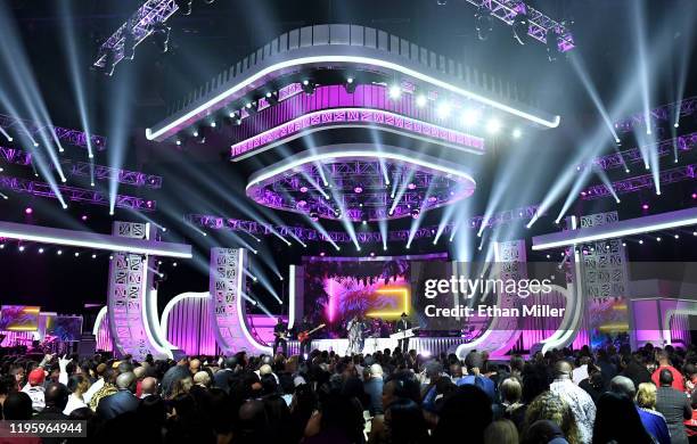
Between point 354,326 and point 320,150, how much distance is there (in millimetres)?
7070

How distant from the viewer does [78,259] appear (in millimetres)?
16969

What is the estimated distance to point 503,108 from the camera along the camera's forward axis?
39.6 ft

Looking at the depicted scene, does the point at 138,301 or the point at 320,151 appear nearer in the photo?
the point at 320,151

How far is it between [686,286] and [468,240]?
7078mm

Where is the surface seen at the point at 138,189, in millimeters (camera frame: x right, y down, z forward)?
(-6554, -1012, 16531)

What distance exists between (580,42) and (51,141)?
43.7 feet

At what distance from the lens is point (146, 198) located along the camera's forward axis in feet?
55.1

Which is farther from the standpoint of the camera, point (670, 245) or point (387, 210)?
point (387, 210)

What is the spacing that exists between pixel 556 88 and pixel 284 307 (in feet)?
41.4

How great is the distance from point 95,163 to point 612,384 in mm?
14869

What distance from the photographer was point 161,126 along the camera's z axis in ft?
43.2

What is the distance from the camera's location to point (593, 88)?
1356 cm

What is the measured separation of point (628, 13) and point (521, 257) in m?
8.35

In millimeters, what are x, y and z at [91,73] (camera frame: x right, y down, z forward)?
(-6375, -3689, 13156)

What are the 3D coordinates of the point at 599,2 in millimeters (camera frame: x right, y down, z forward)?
(5460, -4767, 11523)

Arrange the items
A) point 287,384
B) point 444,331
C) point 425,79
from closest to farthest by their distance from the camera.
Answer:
point 287,384 → point 425,79 → point 444,331

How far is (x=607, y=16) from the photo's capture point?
1177cm

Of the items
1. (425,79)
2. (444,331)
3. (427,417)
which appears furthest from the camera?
(444,331)

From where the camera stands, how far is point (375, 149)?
1362 cm

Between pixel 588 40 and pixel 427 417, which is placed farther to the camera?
pixel 588 40

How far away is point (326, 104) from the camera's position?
1298cm

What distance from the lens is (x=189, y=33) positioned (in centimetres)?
1255
